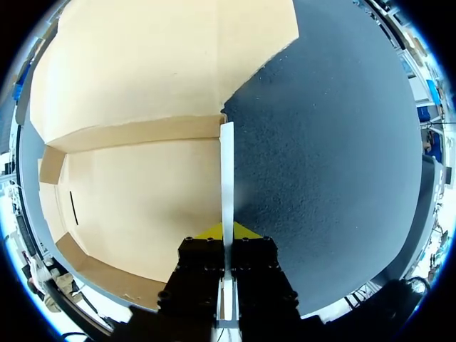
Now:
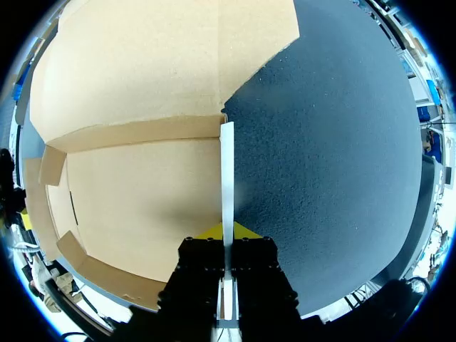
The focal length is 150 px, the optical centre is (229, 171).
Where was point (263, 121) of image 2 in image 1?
[263, 120]
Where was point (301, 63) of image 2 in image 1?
[300, 62]
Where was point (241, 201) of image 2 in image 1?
[241, 201]
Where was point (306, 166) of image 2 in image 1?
[306, 165]
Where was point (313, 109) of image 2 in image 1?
[313, 108]
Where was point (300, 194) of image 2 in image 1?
[300, 193]
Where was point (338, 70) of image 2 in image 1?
[337, 70]
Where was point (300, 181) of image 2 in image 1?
[300, 180]
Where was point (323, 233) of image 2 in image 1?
[323, 232]
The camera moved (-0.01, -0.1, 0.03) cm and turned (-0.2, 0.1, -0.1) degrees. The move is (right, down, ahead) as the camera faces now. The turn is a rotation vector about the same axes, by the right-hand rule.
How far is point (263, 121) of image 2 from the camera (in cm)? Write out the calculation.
In image 1: (263, 120)
Lens distortion: small
Without the rotation = (263, 120) rotated by (0.2, -0.1, 0.1) degrees = (263, 119)
Parallax in y = 119 - 121 = -2 px, too small to triangulate
Depth by eye ~ 10.1 cm
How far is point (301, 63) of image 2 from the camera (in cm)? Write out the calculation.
In image 1: (300, 62)
Lens distortion: too large to triangulate
Depth by eye ~ 9.6 cm
